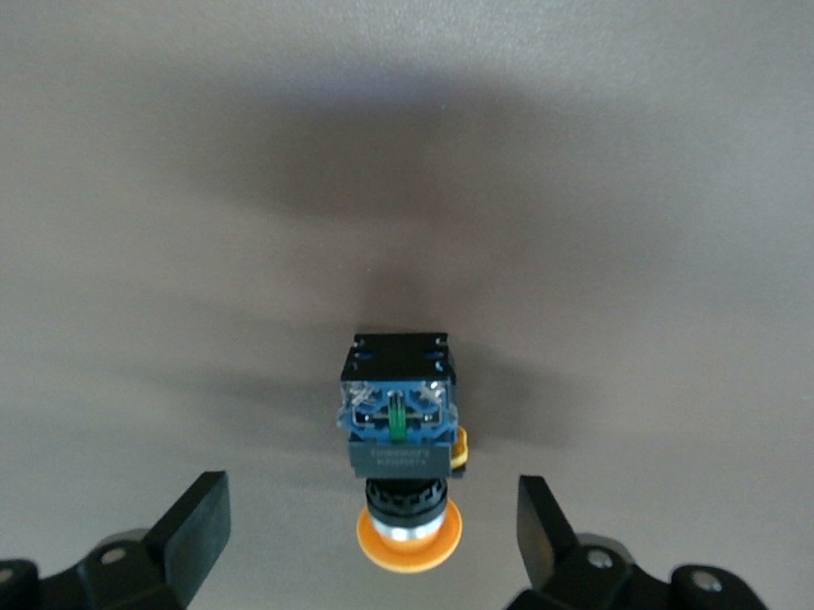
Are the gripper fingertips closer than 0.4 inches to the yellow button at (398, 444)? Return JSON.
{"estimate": false}
